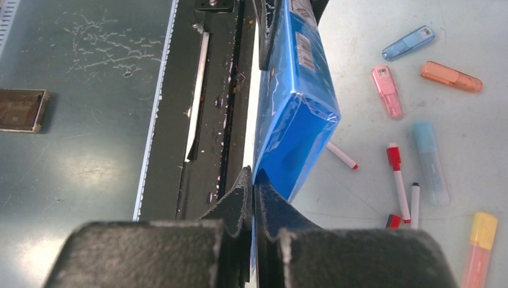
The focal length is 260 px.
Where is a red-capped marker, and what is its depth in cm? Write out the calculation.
Position in the image: (392, 151)
Edge pixels: (390, 143), (409, 223)
Apparent size = sqrt((409 - 390)^2 + (223 - 143)^2) = 82 px
Actual size: about 11.2 cm
Depth = focal length * actual size / apparent size = 260 * 11.2 / 82 = 35.5 cm
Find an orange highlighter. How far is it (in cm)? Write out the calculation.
Position in the image: (436, 72)
Edge pixels: (423, 68), (481, 87)
Apparent size = sqrt((481 - 423)^2 + (87 - 68)^2) = 61 px
Actual size: about 8.5 cm
Depth = focal length * actual size / apparent size = 260 * 8.5 / 61 = 36.2 cm
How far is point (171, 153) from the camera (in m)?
0.41
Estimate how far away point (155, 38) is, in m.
0.47
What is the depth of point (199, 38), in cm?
45.8
